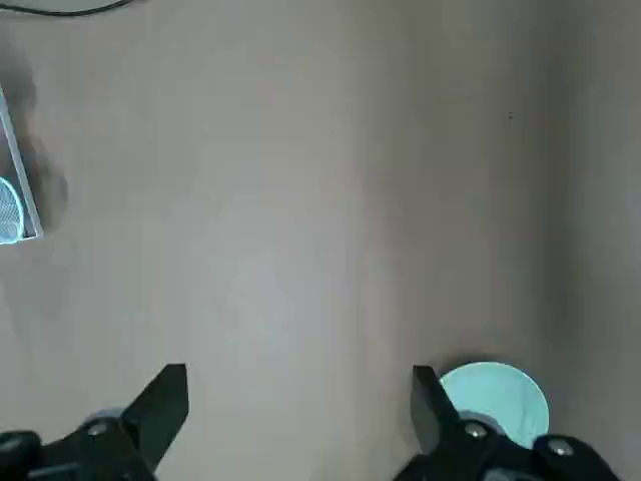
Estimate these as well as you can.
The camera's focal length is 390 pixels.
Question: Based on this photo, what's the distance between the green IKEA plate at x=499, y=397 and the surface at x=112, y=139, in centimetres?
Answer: 71.6cm.

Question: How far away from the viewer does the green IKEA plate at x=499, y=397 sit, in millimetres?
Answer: 611mm.

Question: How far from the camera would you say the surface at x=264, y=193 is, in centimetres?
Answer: 58.3cm.

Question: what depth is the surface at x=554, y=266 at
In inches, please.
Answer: 23.0in.

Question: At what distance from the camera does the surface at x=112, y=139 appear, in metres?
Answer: 0.578m.

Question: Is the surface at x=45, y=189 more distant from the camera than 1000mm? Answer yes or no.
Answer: No.

